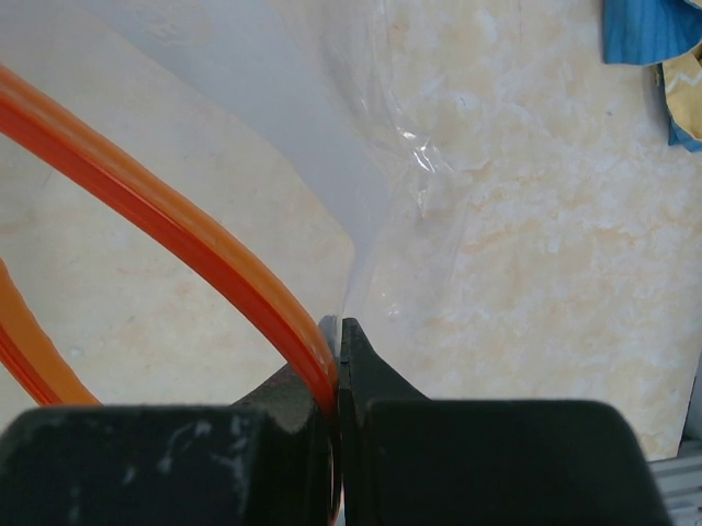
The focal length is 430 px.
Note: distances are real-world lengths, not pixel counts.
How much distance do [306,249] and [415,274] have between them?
0.092 metres

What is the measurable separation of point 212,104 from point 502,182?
231 mm

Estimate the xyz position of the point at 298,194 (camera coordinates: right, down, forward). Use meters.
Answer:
(-0.038, -0.053, 0.313)

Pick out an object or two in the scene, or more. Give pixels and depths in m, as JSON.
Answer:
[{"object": "zip-top bag", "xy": [362, 132], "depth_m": 0.315}]

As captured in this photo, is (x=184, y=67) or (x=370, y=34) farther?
(x=370, y=34)

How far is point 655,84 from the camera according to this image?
0.369 meters

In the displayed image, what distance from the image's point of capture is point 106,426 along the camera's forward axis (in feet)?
0.108

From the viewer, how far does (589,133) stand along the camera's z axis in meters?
0.363

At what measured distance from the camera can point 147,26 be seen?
0.267 metres

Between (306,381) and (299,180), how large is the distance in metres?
0.239

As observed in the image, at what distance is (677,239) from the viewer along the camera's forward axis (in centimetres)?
41.3

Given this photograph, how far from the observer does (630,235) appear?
0.397m

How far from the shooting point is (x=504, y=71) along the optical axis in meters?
0.332

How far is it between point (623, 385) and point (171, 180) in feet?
1.518

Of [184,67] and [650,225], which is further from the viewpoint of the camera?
[650,225]

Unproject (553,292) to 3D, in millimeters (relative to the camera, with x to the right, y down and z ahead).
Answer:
(184, 23, 389)

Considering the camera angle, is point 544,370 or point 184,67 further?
point 544,370

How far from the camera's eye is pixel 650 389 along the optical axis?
44.7 centimetres
